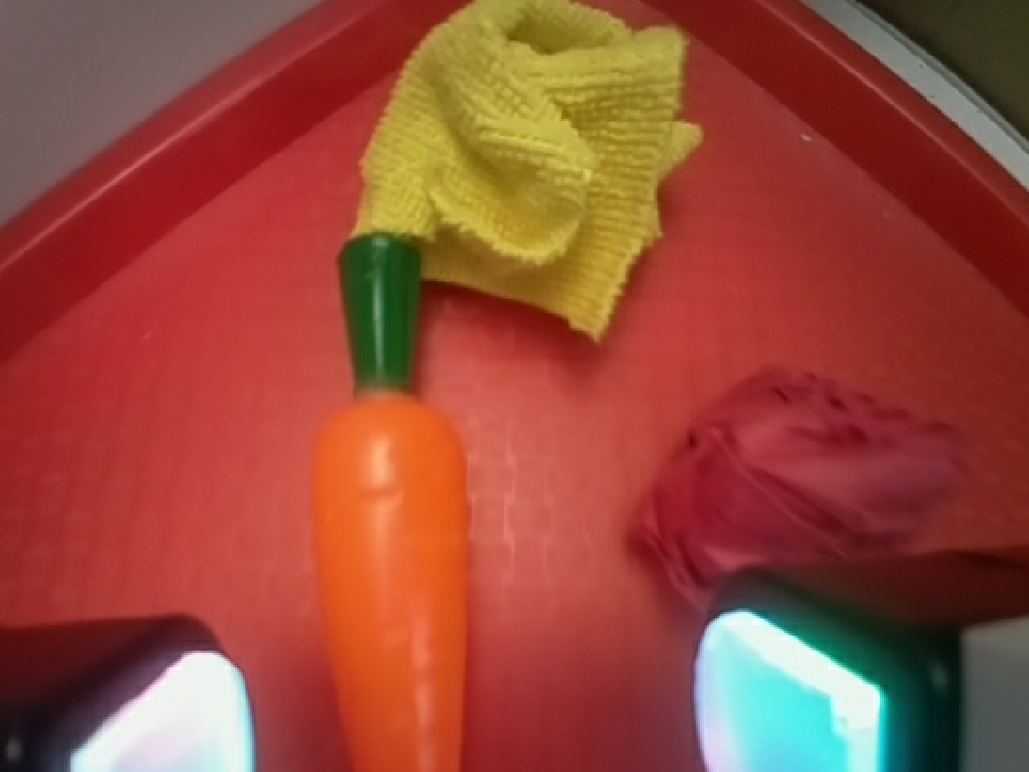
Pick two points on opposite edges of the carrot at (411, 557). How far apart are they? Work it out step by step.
Real size ≈ 2.7 cm
Endpoints: (316, 557), (465, 557)
Apparent size = 465 − 316 = 149 px
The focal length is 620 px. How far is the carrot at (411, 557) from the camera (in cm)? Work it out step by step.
Depth = focal length × real size ÷ apparent size = 620 × 2.7 ÷ 149 = 11.2 cm
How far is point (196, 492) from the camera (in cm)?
13.2
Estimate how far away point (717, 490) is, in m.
0.103
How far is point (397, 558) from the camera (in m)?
0.109
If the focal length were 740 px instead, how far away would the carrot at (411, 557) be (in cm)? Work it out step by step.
Depth = focal length × real size ÷ apparent size = 740 × 2.7 ÷ 149 = 13.4 cm
